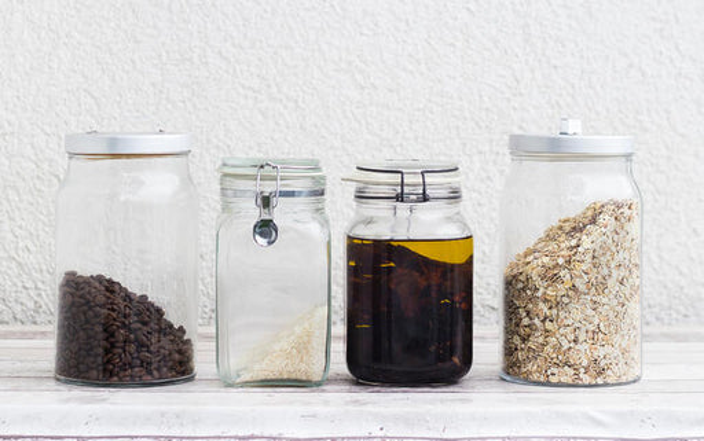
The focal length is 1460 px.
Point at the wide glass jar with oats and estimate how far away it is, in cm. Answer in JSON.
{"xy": [572, 260], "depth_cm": 134.6}
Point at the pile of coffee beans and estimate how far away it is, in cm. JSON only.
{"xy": [116, 335], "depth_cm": 134.3}
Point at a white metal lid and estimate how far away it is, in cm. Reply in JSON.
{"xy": [128, 143], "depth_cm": 134.6}
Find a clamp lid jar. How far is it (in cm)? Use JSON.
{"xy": [272, 274], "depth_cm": 135.9}
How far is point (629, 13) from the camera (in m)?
1.708
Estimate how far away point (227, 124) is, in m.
1.689
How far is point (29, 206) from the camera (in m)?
1.702
